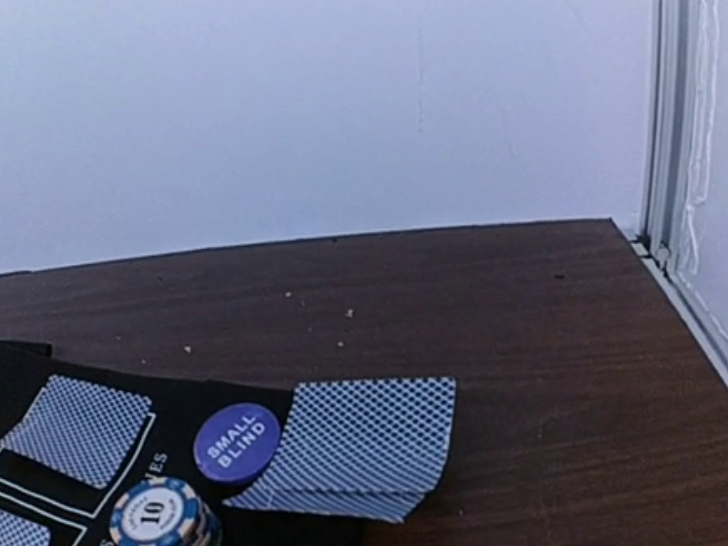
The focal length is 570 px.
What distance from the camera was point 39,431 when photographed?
0.287m

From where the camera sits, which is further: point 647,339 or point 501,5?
point 501,5

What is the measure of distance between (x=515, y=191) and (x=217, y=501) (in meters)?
0.353

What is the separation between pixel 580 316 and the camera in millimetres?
342

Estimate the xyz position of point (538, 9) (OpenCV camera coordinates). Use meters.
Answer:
(0.133, -0.214, 0.407)

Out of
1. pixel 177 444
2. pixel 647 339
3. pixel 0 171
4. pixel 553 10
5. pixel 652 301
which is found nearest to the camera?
pixel 177 444

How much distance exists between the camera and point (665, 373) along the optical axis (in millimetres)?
281

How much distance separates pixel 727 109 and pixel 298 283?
1.170 feet

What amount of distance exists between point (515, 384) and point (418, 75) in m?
0.269

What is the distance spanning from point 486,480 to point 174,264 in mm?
356

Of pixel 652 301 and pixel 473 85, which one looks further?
pixel 473 85

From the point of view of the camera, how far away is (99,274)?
50.4 centimetres

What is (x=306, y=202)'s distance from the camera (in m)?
0.496

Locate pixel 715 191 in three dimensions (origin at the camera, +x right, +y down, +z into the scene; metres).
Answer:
(0.276, -0.071, 0.387)

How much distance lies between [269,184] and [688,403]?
1.228 feet

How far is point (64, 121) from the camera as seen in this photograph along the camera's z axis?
18.97 inches

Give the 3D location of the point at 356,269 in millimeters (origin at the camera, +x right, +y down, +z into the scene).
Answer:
(-6, -3, 439)

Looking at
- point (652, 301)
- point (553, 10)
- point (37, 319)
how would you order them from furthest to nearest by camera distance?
point (37, 319) → point (553, 10) → point (652, 301)

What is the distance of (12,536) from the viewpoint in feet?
0.735

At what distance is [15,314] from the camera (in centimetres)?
45.6

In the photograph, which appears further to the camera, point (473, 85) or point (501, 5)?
point (473, 85)

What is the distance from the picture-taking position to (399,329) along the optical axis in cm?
35.7

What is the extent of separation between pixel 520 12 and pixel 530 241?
18.8 cm
